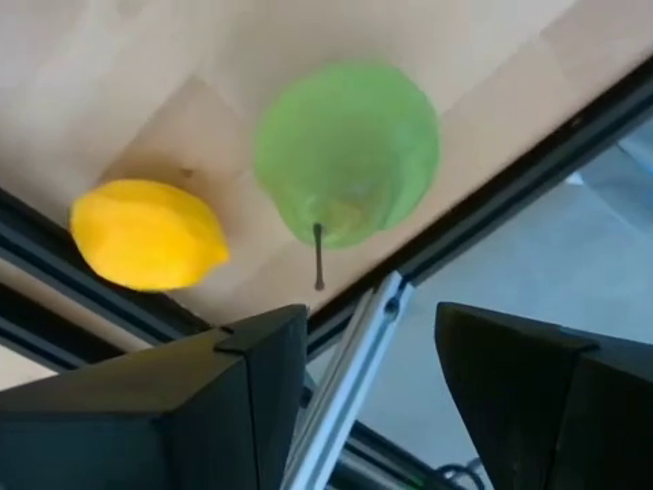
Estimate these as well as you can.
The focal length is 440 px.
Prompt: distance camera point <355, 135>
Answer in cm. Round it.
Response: 16 cm

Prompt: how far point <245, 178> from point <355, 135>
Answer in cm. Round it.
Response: 8 cm

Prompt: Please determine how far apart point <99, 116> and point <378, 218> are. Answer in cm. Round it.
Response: 14 cm

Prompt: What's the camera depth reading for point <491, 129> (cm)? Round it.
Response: 22 cm

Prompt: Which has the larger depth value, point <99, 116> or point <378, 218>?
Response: point <99, 116>

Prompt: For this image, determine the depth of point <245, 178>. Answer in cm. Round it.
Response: 22 cm

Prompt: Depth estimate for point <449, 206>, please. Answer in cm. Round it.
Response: 24 cm

